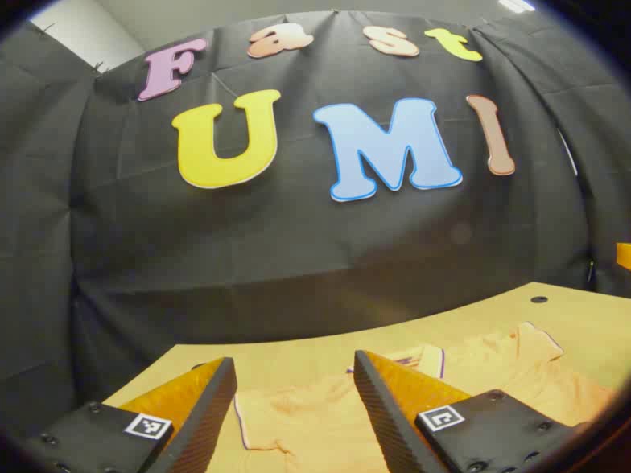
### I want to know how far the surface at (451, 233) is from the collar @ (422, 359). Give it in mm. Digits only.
459

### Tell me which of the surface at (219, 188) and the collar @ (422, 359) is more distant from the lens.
surface at (219, 188)

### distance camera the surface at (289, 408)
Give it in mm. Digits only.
328

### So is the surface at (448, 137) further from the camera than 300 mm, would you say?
yes

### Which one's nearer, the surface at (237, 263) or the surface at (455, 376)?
surface at (455, 376)

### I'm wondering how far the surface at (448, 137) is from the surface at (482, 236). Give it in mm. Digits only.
383

